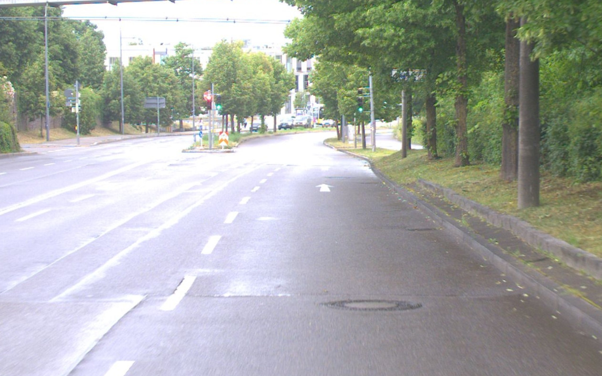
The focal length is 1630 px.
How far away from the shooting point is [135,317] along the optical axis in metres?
13.1

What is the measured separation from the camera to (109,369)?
10.3 meters

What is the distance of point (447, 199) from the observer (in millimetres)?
29549

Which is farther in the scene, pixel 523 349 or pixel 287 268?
pixel 287 268

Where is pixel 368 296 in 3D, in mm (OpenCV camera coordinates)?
(610, 973, 14774)

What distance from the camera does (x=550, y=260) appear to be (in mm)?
16495

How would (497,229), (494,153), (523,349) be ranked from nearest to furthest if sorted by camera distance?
1. (523,349)
2. (497,229)
3. (494,153)

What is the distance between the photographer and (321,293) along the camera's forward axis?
1494 cm

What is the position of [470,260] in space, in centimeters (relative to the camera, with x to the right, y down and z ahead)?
(192, 82, 1841)

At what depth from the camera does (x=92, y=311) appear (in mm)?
13600

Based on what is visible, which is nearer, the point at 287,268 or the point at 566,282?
the point at 566,282

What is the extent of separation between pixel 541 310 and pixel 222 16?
53650 millimetres

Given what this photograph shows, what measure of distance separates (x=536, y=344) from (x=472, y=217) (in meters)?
12.7

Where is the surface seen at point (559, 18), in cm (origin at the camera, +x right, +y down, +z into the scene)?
(270, -176, 1687)

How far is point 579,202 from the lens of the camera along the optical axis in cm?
2193

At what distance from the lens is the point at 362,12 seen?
4665 centimetres

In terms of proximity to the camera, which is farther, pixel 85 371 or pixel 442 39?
pixel 442 39

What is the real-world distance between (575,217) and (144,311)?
769cm

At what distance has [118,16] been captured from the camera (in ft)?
236

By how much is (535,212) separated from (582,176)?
20.5 feet

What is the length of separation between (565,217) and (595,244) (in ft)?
10.8

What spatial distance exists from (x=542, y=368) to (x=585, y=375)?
22.8 inches

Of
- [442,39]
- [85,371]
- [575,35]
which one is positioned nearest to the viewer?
[85,371]
